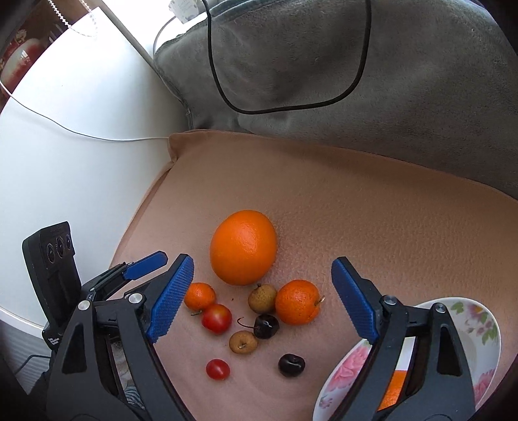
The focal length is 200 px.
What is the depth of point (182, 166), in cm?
35.7
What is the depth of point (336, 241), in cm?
18.1
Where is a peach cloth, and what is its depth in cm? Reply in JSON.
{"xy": [372, 210], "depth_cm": 17.7}
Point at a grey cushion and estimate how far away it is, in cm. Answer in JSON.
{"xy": [356, 65], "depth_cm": 11.4}
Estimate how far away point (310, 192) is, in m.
0.218
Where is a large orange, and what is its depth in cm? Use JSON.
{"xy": [243, 248], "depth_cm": 16.7}
